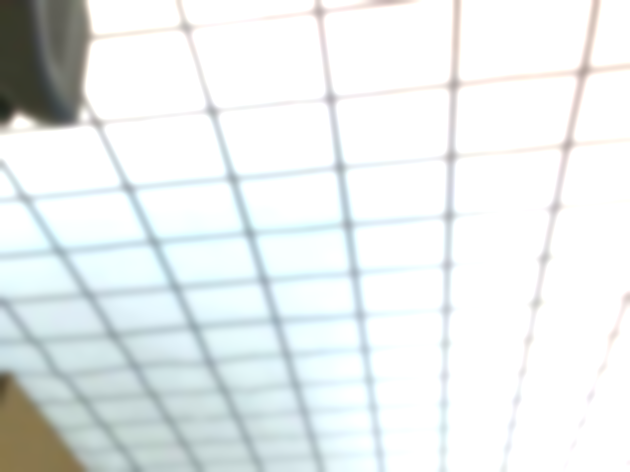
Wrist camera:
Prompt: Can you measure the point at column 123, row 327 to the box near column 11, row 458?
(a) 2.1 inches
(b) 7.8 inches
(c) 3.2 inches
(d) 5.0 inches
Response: (d) 5.0 inches

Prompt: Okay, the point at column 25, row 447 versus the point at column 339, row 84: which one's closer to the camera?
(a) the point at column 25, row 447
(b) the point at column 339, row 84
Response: (b) the point at column 339, row 84

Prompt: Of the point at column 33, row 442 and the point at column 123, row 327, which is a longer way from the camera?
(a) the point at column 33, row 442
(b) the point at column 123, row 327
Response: (a) the point at column 33, row 442

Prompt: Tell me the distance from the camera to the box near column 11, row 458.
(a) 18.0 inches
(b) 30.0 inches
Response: (a) 18.0 inches

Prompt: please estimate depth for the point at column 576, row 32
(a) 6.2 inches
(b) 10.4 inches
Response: (b) 10.4 inches

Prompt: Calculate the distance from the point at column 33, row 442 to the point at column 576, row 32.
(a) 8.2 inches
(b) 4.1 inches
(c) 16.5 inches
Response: (c) 16.5 inches

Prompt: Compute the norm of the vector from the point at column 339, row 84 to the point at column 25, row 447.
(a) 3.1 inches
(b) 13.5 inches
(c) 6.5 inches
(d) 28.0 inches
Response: (b) 13.5 inches

